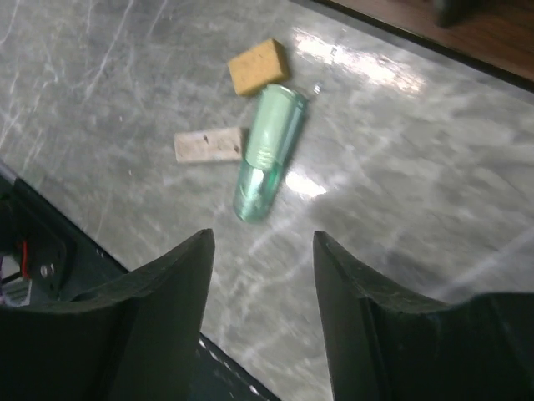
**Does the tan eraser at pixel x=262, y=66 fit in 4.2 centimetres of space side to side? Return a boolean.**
true

